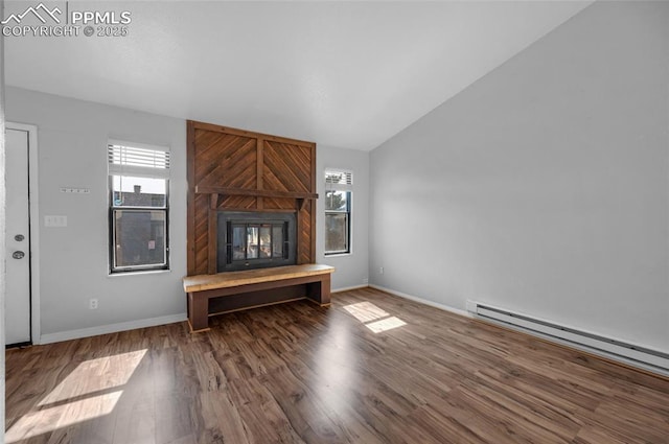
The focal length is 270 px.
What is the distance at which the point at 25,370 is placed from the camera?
236 cm

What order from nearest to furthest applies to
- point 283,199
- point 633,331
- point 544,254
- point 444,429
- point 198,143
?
1. point 444,429
2. point 633,331
3. point 544,254
4. point 198,143
5. point 283,199

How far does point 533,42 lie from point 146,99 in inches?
175

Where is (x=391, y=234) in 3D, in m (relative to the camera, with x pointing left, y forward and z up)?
(-1.01, 4.85, -0.22)

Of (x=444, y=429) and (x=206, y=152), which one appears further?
(x=206, y=152)

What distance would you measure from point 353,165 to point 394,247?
1689mm

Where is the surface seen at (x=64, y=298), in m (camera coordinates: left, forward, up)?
(2.91, 2.94, -0.82)

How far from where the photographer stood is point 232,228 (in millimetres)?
3932

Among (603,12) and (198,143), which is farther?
(198,143)

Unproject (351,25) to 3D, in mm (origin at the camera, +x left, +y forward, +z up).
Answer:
(-164, 2598, 1870)

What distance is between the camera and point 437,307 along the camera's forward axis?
4.05 metres

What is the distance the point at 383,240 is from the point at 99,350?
4.07m

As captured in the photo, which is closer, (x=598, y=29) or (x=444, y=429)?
(x=444, y=429)

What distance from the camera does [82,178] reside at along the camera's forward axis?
3018mm

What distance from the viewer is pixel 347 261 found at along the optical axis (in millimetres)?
5066

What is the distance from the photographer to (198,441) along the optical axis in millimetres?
1618

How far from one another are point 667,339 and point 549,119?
2.26m

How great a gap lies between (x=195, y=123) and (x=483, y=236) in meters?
4.07

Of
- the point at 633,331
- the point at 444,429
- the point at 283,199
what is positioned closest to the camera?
the point at 444,429

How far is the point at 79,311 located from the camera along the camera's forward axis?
301 cm

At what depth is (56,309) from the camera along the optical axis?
291 cm

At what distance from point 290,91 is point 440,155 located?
7.61ft

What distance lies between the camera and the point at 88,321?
3.05 metres
